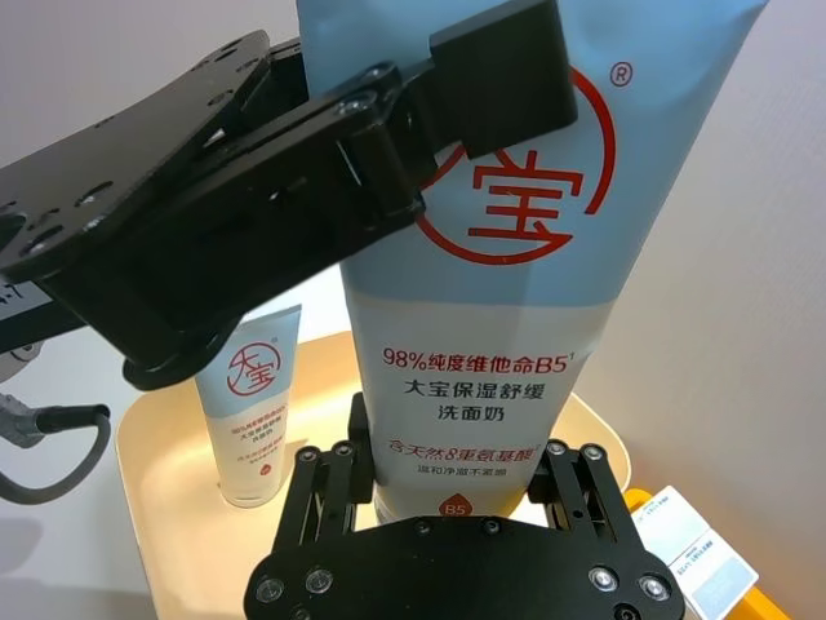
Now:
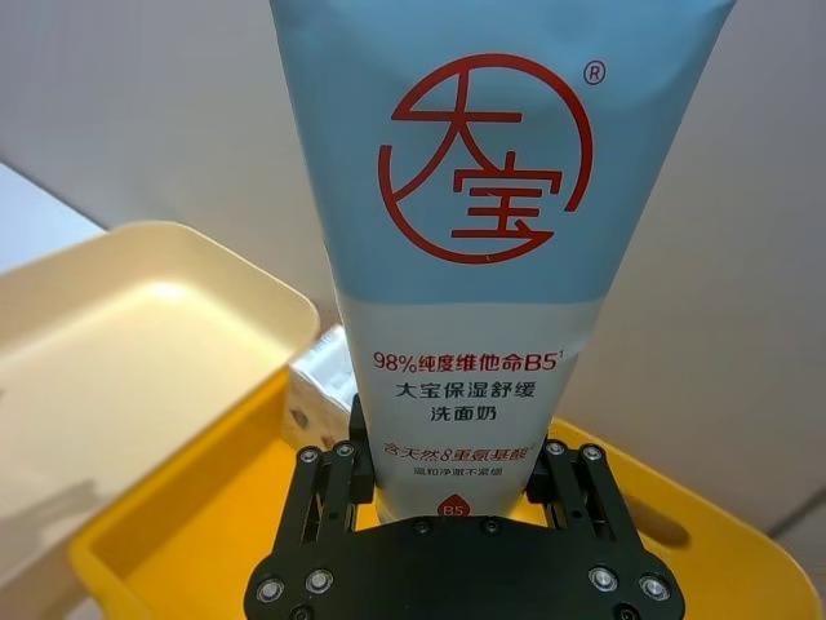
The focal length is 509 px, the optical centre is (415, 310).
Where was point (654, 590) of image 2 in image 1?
on the gripper
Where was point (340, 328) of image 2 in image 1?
[673, 492]
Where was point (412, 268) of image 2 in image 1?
moved
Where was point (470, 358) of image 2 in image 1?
moved
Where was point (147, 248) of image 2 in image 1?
hidden
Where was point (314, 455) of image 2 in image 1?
on the gripper
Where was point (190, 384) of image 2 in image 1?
hidden
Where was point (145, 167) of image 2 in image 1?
hidden
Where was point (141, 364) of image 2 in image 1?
hidden
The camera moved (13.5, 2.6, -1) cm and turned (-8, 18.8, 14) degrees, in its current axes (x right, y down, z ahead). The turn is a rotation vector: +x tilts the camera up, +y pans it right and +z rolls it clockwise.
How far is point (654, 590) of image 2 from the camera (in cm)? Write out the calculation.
In image 1: it moves with the camera, so can't triangulate
Depth by eye ~ 10.7 cm
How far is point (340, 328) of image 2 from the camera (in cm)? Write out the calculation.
In image 1: (673, 492)
Lens distortion: small
Without the rotation = (673, 492) rotated by (8, -18.8, -14) degrees = (506, 361)
Disparity in x = 506 - 340 = 166 px
Pixels from centre = 506 - 415 = 91 px
Depth = (focal length * move right - pixels from centre * move ahead) / disparity = (509 * 13.5 - 91 * (-1)) / 166 = (6871.5 - (-91)) / 166 = 6962.5 / 166 = 41.9 cm
